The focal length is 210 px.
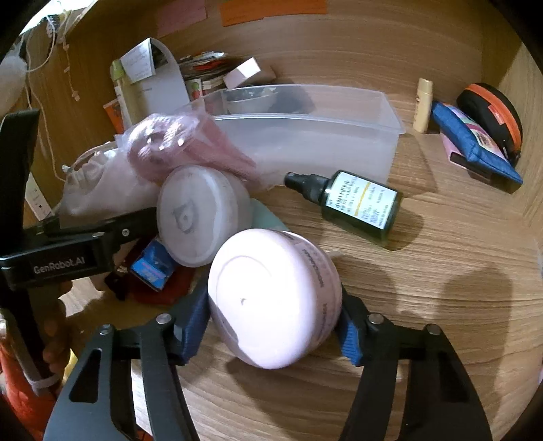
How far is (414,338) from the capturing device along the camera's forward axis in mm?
61

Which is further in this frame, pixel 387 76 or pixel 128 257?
pixel 387 76

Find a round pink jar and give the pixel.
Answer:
(274, 307)

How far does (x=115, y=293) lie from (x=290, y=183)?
0.175 meters

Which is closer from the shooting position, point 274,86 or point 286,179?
point 286,179

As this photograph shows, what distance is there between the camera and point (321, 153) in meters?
0.156

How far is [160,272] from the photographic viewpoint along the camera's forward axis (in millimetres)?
129

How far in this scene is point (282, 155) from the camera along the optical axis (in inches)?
6.81

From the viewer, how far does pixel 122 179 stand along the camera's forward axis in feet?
0.387

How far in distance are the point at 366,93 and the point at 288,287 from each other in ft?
0.890

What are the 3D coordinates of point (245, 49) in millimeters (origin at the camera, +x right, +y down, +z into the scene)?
(-45, -350, 305)

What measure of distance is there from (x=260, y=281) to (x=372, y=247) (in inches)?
3.94

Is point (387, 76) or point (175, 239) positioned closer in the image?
point (175, 239)

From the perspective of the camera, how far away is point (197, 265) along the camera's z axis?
0.121m

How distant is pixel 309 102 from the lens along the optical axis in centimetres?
25.9

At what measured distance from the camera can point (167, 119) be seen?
10.4 cm

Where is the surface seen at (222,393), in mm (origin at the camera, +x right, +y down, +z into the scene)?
(-25, 91, 85)

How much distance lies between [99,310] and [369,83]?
49.6 cm
